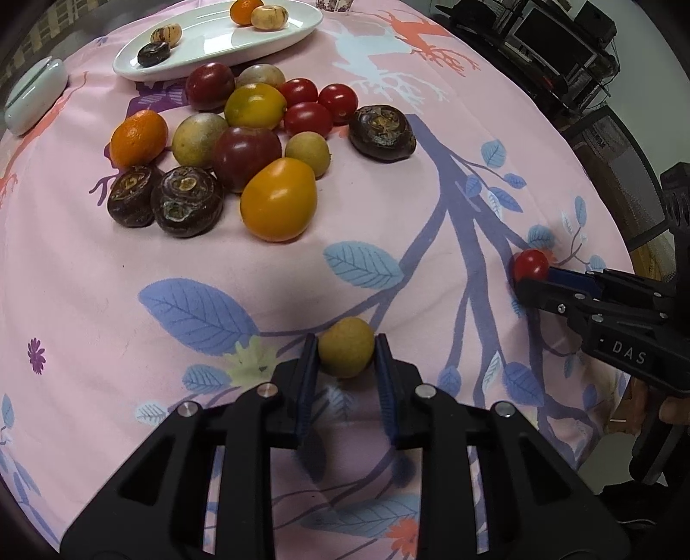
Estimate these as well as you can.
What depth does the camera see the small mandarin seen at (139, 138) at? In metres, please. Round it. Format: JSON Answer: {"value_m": 0.11}
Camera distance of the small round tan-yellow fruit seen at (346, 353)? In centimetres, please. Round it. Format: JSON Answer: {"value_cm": 11}
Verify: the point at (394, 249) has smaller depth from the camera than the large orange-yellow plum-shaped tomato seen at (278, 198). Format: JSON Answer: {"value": false}
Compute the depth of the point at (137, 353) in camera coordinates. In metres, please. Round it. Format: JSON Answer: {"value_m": 0.11}
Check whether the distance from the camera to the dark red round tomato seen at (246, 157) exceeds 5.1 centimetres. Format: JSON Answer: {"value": true}
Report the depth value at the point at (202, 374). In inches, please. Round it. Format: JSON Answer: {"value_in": 4}
